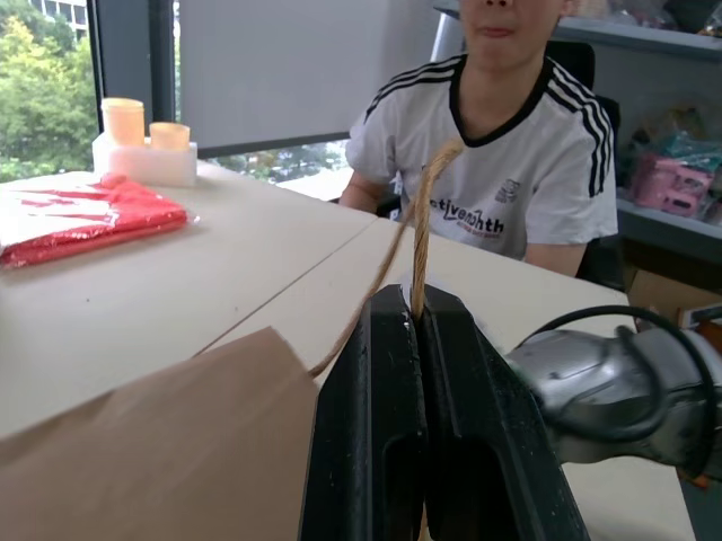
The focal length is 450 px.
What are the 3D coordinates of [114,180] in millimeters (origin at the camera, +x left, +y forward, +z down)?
(335, 602, -125)

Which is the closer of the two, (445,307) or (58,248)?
(445,307)

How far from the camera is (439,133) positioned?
2.675ft

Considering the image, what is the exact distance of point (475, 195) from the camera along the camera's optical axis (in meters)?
0.80

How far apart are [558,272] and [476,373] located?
75.9cm

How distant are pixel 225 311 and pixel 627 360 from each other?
1.115ft

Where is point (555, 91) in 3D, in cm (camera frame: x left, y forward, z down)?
(-31.6, 71.1, -29.2)

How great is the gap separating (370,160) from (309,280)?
47.6 centimetres

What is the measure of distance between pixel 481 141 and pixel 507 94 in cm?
8.4

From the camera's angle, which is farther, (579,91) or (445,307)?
(579,91)

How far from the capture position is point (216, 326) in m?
0.41

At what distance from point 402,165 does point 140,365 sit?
2.172 ft

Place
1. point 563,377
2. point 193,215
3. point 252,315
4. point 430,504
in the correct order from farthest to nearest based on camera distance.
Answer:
point 193,215 > point 252,315 > point 563,377 > point 430,504

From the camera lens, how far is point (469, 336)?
0.07 m

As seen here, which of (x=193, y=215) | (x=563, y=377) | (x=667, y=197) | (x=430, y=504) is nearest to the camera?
(x=430, y=504)

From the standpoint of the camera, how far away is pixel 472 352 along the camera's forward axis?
0.07 m

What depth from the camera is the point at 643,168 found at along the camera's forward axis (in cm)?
130.4

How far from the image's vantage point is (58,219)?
48.2cm

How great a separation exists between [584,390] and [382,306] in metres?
0.19

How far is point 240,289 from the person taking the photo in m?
0.47

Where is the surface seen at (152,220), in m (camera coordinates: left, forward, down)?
(0.254, 0.543, -0.064)

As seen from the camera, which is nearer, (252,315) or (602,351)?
(602,351)

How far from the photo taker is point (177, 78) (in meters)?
0.96
